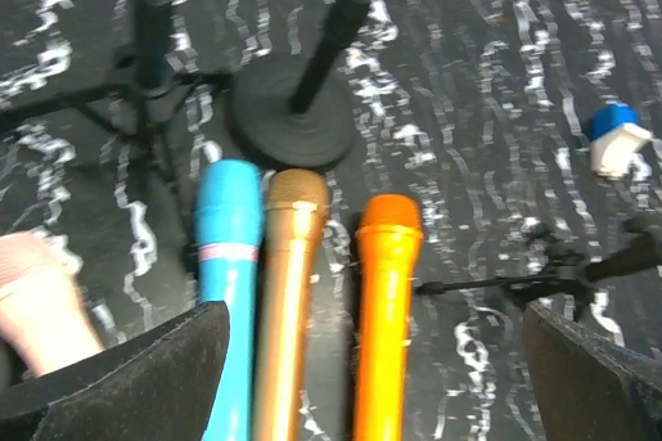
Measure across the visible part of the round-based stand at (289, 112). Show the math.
Physical span ≈ 10.4 cm
Endpoints: (228, 112), (352, 112)
Span in pixels = 352 - 228 = 124 px
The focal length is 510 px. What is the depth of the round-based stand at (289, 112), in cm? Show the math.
Distance from the camera = focal length * physical span / span in pixels = 510 * 10.4 / 124 = 42.8 cm
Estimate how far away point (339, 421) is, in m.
0.368
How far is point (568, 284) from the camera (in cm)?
38.0
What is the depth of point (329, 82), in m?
0.437
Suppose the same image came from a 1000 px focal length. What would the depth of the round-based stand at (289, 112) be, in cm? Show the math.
Distance from the camera = focal length * physical span / span in pixels = 1000 * 10.4 / 124 = 83.9 cm
